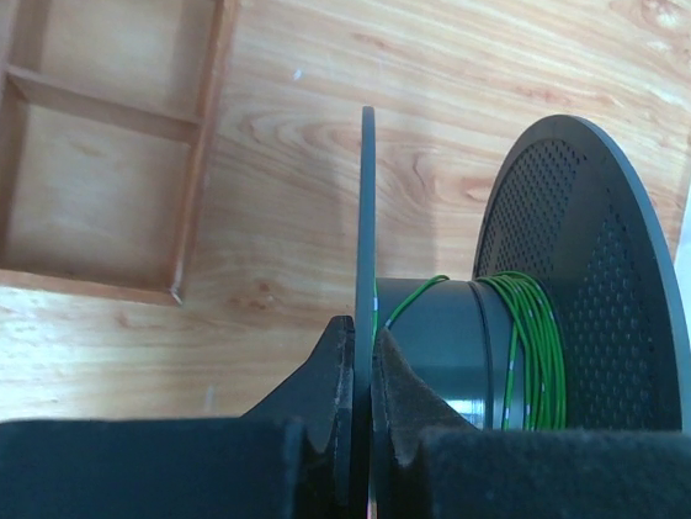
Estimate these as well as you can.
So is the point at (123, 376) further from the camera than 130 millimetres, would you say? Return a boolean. true
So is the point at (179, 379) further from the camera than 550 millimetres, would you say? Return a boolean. false
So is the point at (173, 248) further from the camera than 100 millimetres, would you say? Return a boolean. true
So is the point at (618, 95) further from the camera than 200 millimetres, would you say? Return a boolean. true
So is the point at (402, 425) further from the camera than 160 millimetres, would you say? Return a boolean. false
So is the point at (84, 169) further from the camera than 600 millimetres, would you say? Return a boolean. false
